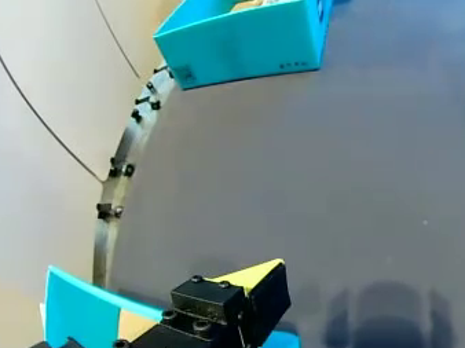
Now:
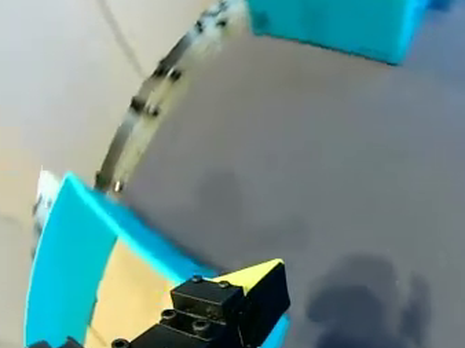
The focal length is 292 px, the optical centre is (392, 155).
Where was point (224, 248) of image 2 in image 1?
hidden
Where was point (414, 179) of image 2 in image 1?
[370, 160]
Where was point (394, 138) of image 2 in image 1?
[338, 131]
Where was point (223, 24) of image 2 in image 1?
[157, 105]
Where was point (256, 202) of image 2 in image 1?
[230, 237]
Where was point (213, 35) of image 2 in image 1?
[151, 118]
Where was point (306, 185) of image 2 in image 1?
[270, 203]
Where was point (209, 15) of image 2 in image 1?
[143, 102]
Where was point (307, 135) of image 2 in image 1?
[257, 159]
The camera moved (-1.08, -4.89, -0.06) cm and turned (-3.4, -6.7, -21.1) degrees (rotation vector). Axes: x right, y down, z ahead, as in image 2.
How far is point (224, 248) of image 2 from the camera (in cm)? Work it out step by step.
Match in image 1: hidden, so can't triangulate
Depth by eye ≈ 30.4 cm
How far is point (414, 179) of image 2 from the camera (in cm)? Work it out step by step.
Match in image 1: (370, 160)
Lens distortion: small
With the camera's turn undone = (370, 160) rotated by (3.4, 6.7, 21.1) degrees = (406, 141)
Shift in y = 141 − 179 = -38 px
Pixels from centre = 141 − 155 = -14 px
Depth = (focal length × move down − pixels from centre × move ahead) ÷ shift = (292 × (-4.89) − (-14) × (-0.06)) ÷ (-38) = (-1427.88 − 0.84) ÷ (-38) = -1428.72 ÷ (-38) = 37.6 cm
